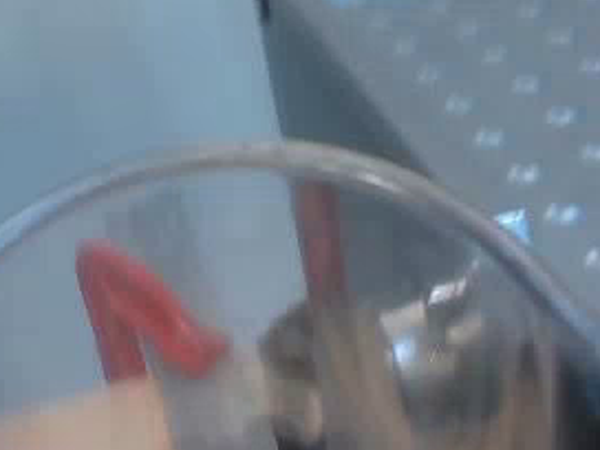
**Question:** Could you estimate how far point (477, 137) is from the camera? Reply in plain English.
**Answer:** In camera coordinates, point (477, 137) has a depth of 307 millimetres.

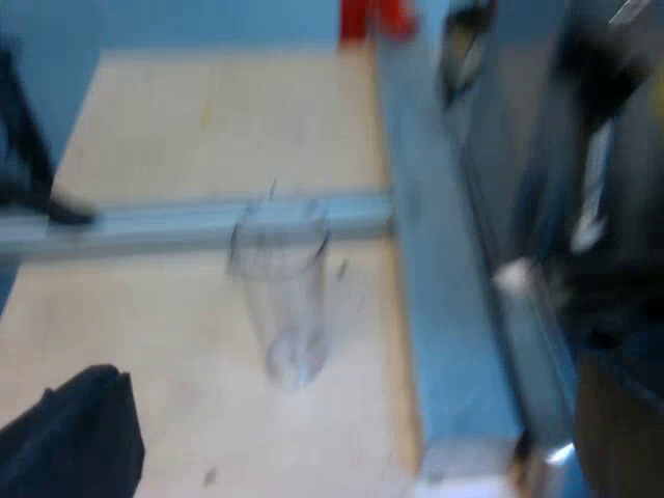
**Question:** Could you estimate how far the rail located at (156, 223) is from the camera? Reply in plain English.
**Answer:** In camera coordinates, the rail located at (156, 223) has a depth of 466 millimetres.

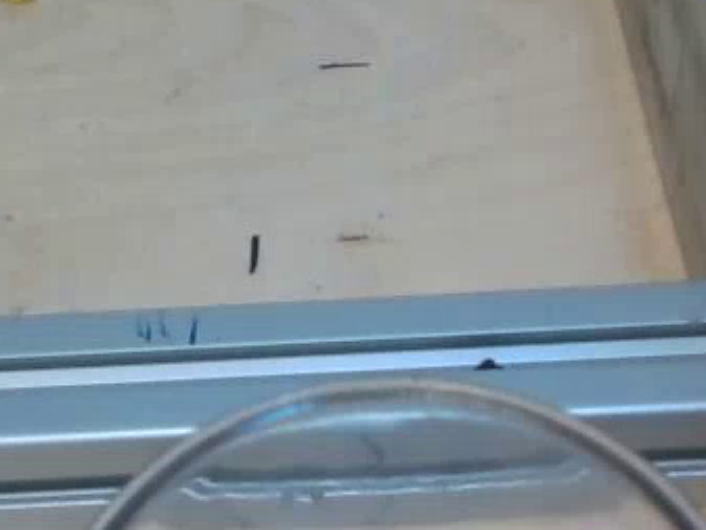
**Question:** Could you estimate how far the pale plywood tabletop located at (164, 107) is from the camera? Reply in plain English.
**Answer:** In camera coordinates, the pale plywood tabletop located at (164, 107) has a depth of 313 millimetres.

